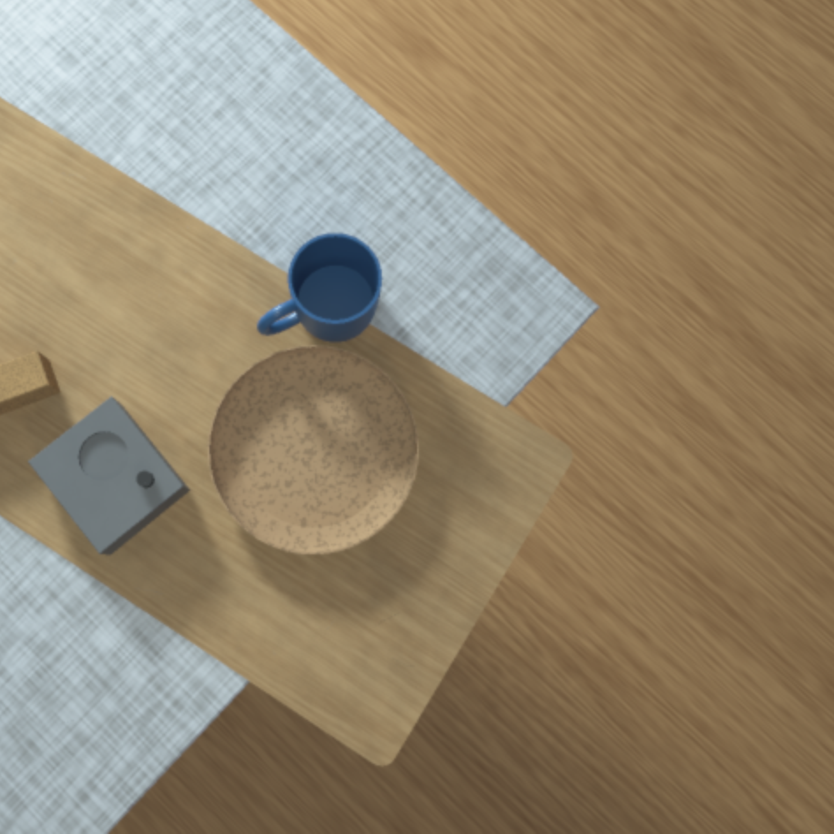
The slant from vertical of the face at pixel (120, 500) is 90°.
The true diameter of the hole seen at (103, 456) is 3.9 cm.
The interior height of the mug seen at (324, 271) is 6.4 cm.
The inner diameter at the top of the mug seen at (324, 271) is 6.8 cm.
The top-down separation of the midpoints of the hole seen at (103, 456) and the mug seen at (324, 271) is 22.6 cm.
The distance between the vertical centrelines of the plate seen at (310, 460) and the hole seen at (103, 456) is 16.4 cm.
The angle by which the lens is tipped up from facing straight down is 11°.
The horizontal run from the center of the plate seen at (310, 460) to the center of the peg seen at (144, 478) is 13.2 cm.
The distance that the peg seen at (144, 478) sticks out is 0.8 cm.
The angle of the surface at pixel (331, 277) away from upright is 89°.
